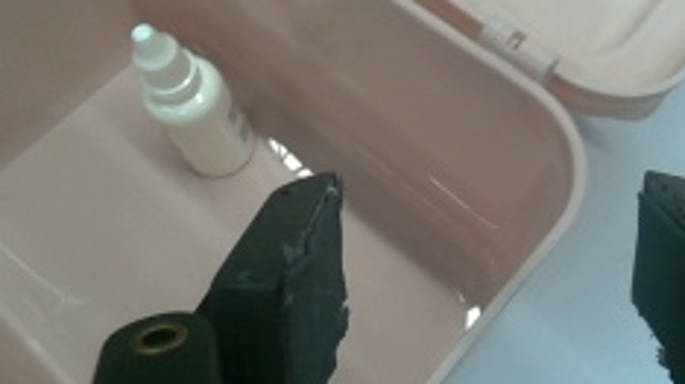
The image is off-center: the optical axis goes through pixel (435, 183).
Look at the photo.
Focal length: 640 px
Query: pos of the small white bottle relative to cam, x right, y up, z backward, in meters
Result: -0.089, 0.031, -0.230
